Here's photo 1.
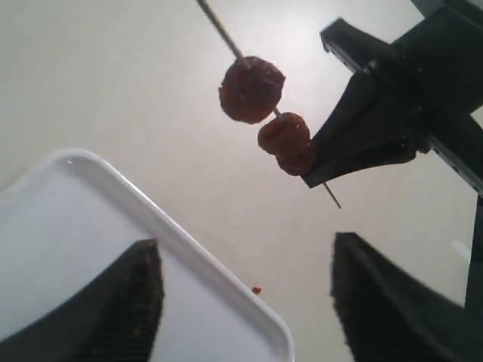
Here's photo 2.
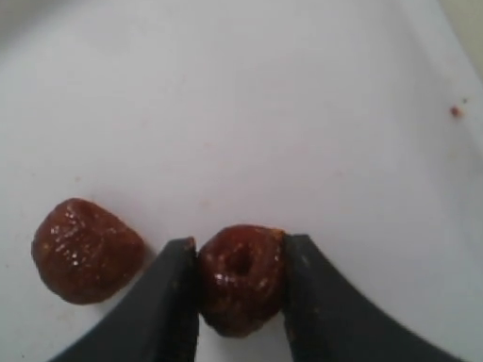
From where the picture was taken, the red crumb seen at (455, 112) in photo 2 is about 0.11 metres away.
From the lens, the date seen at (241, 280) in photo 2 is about 0.11 metres away.
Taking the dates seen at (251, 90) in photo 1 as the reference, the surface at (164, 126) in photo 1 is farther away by 0.19 metres.
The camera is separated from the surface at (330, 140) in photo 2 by 0.12 metres.
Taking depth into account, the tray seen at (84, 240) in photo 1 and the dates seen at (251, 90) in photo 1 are 0.19 metres apart.
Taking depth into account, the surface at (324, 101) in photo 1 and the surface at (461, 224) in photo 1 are 0.28 metres apart.
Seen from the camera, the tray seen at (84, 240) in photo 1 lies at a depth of 0.27 metres.
